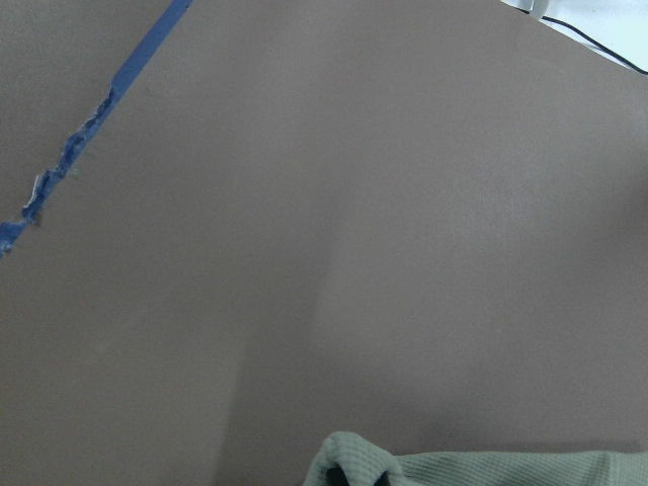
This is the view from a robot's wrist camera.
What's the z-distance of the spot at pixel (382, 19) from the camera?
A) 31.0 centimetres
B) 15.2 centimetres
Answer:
A)
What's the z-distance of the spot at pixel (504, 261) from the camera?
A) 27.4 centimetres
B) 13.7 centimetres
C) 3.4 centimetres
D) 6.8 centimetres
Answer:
A)
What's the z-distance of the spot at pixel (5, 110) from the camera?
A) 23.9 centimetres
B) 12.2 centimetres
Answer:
A)
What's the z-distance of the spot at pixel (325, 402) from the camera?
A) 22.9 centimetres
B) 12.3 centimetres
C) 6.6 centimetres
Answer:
A)
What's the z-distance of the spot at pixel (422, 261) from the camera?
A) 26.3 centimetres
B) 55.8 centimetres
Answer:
A)
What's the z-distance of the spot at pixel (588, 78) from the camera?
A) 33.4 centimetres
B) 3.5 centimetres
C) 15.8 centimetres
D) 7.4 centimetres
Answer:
A)
